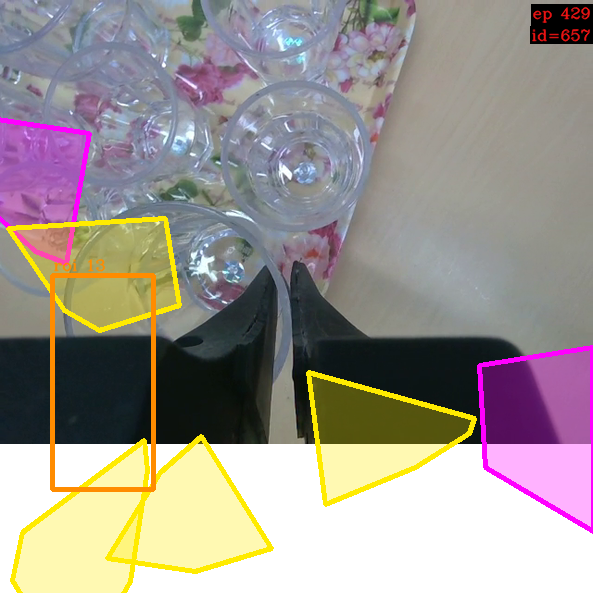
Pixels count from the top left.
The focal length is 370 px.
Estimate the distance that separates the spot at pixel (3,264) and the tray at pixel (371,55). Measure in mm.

Just about 288 mm.

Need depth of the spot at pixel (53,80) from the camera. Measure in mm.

Maybe 241 mm.

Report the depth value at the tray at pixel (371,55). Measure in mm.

Roughly 218 mm from the viewpoint.

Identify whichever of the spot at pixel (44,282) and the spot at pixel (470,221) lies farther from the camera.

The spot at pixel (44,282) lies farther out.

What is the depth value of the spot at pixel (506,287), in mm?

Approximately 218 mm.

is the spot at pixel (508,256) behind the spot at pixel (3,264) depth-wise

Nope.

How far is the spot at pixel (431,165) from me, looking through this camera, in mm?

Its depth is about 220 mm.

